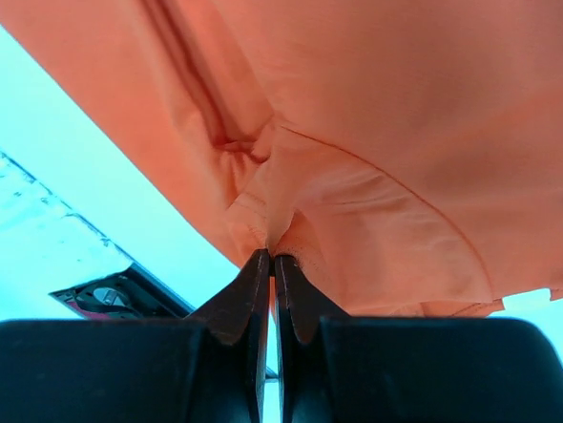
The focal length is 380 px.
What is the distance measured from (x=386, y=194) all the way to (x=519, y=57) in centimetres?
7.9

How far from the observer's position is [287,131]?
0.18 meters

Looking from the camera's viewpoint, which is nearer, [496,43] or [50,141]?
[496,43]

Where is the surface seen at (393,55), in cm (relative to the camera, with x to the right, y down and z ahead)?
(4.5, -6.3, 15.0)

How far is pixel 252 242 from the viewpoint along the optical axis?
0.20 meters

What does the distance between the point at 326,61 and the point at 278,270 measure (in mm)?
92

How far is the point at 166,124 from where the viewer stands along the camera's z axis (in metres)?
0.19

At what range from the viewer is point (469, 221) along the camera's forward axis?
20.2 cm

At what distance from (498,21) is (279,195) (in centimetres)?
10.8

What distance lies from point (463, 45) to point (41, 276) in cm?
34.3

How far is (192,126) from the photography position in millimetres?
170

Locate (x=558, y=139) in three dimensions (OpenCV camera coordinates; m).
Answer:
(0.121, -0.031, 0.165)

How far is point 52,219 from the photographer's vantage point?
25.4 centimetres

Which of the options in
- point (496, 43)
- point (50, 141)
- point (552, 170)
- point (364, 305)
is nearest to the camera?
point (496, 43)

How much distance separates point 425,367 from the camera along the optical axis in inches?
1.21

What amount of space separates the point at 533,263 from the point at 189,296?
23.7 centimetres

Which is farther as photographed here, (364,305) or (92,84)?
(364,305)

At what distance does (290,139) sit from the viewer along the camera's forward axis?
177mm

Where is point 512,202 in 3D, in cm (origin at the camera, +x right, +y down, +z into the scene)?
(11.7, -0.4, 19.2)

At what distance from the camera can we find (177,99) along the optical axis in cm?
16.2

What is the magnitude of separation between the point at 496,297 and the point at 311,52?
18.6cm

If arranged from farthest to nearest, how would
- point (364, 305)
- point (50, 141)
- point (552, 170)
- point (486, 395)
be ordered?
1. point (364, 305)
2. point (50, 141)
3. point (552, 170)
4. point (486, 395)

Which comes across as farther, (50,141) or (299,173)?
(50,141)
